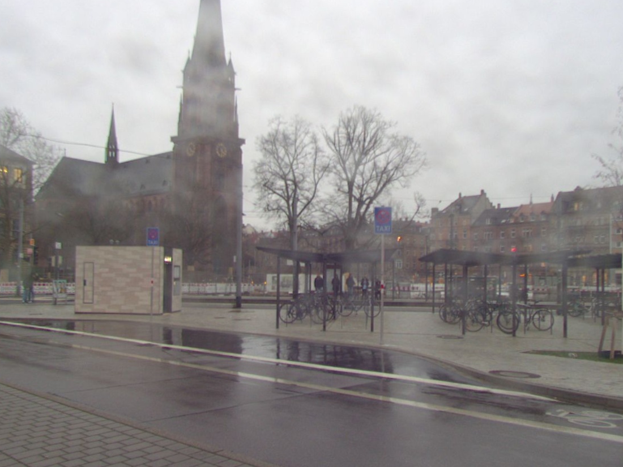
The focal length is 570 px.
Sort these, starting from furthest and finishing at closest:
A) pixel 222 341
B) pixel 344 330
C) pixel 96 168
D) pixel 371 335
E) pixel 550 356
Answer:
pixel 96 168
pixel 344 330
pixel 371 335
pixel 222 341
pixel 550 356

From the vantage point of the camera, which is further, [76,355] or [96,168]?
[96,168]

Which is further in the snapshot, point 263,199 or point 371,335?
point 263,199

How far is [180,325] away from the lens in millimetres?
19291

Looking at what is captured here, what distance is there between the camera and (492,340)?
624 inches

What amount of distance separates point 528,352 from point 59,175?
62.3 meters

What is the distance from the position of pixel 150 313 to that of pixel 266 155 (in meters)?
44.3

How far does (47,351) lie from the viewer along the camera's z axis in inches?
461

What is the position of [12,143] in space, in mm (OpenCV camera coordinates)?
(-34216, -9987, 65148)

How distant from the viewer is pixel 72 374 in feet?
75.2

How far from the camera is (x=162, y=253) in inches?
923

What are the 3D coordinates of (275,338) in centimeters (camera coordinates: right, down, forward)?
(-96, 270, 1485)

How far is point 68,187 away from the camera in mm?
66412

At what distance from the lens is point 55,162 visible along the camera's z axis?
68232 mm

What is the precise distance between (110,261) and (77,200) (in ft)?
161

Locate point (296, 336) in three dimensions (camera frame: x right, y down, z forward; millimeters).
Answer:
(-415, 2765, 15422)

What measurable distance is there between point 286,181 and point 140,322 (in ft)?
138

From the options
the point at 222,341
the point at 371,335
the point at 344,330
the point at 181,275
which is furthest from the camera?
the point at 181,275

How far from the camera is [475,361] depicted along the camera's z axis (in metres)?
10.6

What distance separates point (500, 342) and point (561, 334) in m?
3.56

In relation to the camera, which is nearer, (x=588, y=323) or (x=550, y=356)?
(x=550, y=356)

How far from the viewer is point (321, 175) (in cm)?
6887

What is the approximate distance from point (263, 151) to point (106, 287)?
41302 millimetres
